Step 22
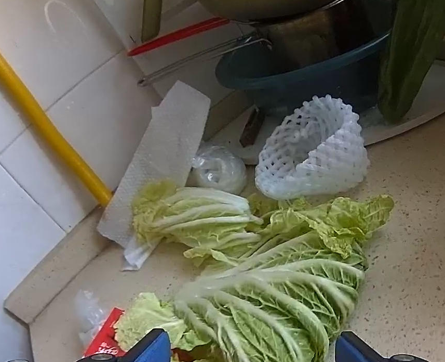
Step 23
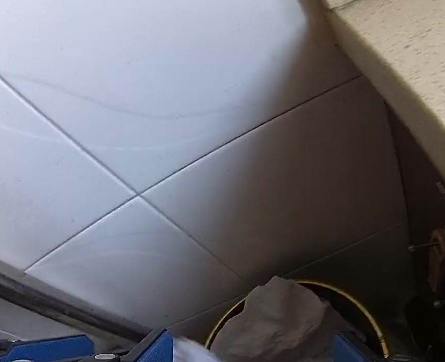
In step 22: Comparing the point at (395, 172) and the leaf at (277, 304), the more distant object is the point at (395, 172).
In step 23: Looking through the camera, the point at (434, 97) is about 15.8 cm away.
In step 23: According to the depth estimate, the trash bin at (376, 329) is 35.9 cm from the camera.
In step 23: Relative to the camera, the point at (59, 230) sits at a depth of 35.4 cm.
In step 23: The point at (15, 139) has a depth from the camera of 27.3 cm.
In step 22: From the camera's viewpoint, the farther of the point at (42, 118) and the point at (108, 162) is the point at (108, 162).
